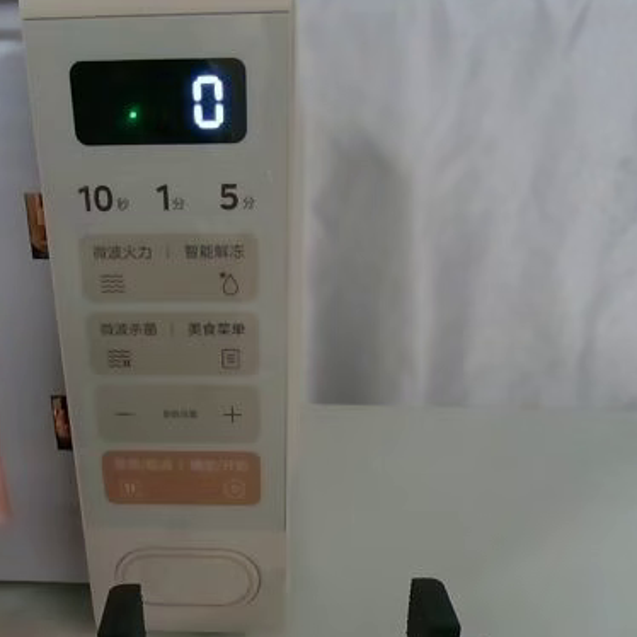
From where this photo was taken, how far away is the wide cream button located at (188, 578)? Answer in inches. About 10.5 inches from the camera.
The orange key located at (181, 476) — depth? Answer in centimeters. Estimated at 24.8 centimeters.
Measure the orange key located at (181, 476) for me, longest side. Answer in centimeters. I'd put the orange key located at (181, 476) at 5.8 centimeters.
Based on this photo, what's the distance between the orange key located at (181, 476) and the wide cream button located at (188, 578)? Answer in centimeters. Straight line: 4.7 centimeters.
